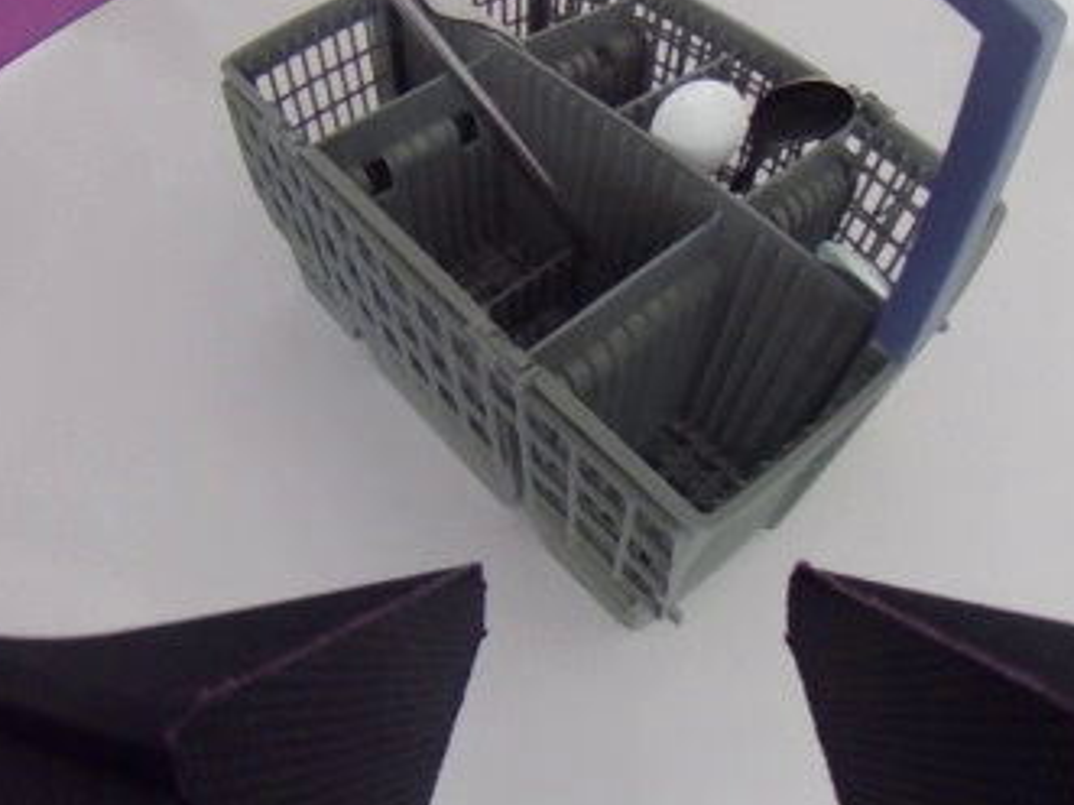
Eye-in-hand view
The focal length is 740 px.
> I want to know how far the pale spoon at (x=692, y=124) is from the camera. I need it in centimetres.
around 19.2 centimetres
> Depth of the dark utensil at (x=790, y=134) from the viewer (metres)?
around 0.229 metres
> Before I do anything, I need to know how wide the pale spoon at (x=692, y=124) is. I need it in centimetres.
around 2.3 centimetres
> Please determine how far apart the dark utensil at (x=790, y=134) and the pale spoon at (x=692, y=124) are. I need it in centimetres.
around 5.2 centimetres
